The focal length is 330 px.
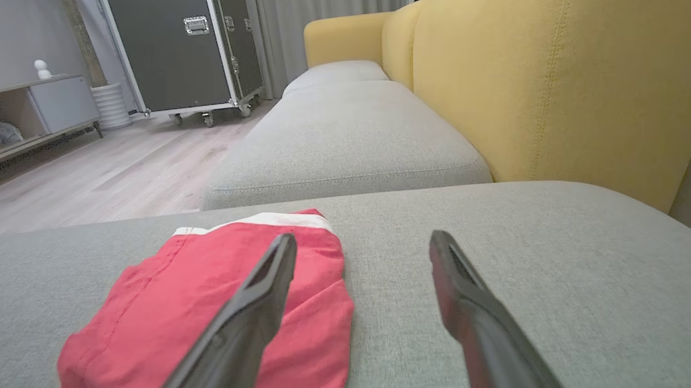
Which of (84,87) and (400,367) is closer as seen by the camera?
(400,367)

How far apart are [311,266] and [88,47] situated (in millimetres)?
3547

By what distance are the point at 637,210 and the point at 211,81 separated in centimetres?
264.2

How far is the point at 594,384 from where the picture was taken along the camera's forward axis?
0.168 metres

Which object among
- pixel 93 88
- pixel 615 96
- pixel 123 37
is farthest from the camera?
pixel 93 88

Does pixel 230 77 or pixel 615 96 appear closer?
pixel 615 96

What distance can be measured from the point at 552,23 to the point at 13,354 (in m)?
0.696

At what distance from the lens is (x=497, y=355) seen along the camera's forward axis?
6.7cm

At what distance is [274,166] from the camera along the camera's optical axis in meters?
0.640

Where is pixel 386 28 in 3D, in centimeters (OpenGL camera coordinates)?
(27.8, 112.8, -231.8)

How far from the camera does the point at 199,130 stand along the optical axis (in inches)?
101.15

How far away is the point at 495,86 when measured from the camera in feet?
2.067

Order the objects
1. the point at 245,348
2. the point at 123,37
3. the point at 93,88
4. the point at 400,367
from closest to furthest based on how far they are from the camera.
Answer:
the point at 245,348 → the point at 400,367 → the point at 123,37 → the point at 93,88

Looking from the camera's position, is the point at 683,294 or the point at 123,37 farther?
the point at 123,37

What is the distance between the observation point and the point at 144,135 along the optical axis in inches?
103.48

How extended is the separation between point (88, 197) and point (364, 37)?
2.077 m

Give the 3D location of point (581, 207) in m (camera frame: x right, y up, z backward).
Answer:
(0.269, -0.015, -0.362)

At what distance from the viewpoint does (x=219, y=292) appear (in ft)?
0.678

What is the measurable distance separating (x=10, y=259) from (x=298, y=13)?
11.297 ft

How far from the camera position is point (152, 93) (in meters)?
2.527

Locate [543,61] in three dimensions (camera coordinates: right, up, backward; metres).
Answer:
(0.299, 0.201, -0.496)

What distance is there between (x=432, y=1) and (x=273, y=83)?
2611mm

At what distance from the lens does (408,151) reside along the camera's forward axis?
0.644m
